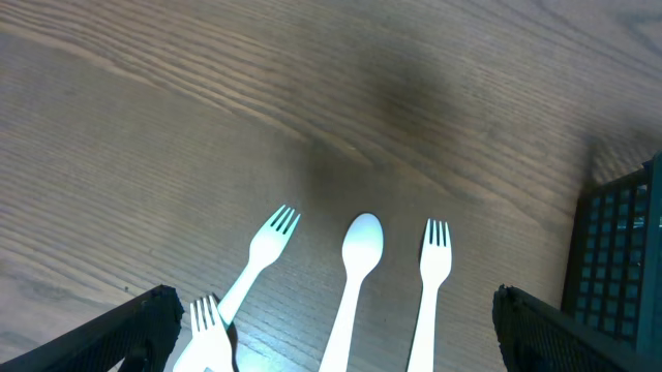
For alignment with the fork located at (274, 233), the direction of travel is left.
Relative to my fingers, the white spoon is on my right.
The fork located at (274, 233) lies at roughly 278 mm from the camera.
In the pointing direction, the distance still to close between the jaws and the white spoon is 164 mm.
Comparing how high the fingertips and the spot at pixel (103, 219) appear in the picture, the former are lower.
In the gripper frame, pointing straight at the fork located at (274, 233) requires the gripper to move down.
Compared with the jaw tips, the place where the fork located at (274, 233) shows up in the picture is higher.
